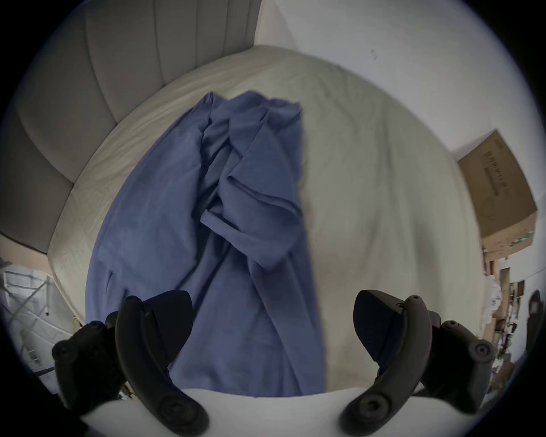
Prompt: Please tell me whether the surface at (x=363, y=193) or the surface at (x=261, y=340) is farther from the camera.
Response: the surface at (x=363, y=193)

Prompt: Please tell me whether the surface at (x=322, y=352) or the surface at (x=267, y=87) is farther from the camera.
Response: the surface at (x=267, y=87)

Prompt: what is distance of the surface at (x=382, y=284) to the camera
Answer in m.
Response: about 0.176m

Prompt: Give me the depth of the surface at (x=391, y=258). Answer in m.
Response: about 0.191m

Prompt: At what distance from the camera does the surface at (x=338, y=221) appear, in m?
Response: about 0.196m

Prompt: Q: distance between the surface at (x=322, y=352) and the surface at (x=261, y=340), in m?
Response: about 0.073m

